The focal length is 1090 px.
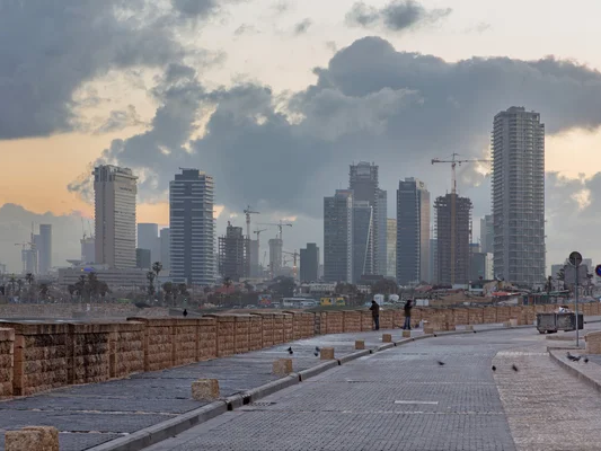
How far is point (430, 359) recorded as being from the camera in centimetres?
3393

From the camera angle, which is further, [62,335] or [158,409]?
[62,335]

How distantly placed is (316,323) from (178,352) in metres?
25.9

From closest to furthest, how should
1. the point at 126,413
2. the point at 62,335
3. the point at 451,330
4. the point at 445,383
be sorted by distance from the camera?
the point at 126,413 → the point at 62,335 → the point at 445,383 → the point at 451,330

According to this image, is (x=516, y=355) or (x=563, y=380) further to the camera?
(x=516, y=355)

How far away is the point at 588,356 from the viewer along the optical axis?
32105 millimetres

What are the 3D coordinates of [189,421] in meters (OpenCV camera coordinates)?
(-1.62, 2.86, 15.88)

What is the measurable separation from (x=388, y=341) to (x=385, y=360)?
11397mm

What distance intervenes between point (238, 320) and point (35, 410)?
18.1m

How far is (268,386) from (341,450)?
8.74m

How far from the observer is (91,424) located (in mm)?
14833

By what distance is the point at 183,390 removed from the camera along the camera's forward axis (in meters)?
20.5

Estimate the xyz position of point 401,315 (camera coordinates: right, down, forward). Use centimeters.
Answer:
(682, 602, 7281)

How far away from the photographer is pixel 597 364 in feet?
91.3

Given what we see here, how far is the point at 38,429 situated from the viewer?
11262 millimetres

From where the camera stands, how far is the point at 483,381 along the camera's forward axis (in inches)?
967

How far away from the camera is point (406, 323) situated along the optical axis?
2348 inches

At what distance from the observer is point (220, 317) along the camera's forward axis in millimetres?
31853

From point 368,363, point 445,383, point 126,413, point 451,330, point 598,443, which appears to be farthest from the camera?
point 451,330

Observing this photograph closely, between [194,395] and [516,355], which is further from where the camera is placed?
[516,355]

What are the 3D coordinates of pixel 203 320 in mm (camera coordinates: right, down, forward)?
(-2675, 2629, 29965)

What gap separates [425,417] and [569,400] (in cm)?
410

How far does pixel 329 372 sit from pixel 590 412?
37.1 ft
